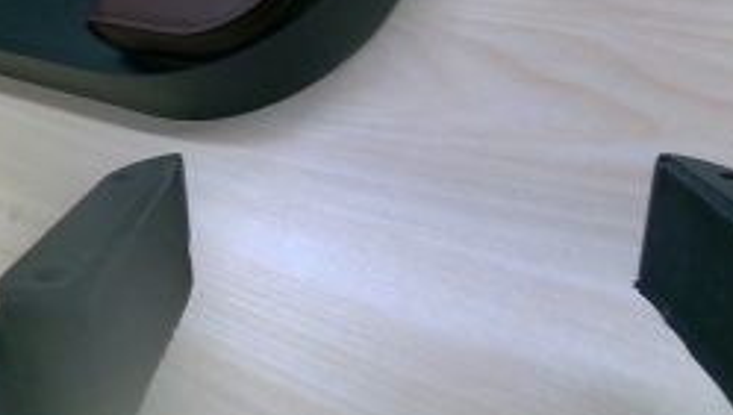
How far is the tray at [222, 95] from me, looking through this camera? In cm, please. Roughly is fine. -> 21 cm.
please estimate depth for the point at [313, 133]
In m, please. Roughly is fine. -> 0.21 m.
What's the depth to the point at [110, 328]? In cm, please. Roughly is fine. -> 7 cm.
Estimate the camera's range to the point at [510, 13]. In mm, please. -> 210 mm.
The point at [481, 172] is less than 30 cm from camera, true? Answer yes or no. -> Yes.
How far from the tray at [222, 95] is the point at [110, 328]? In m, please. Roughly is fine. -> 0.15 m.
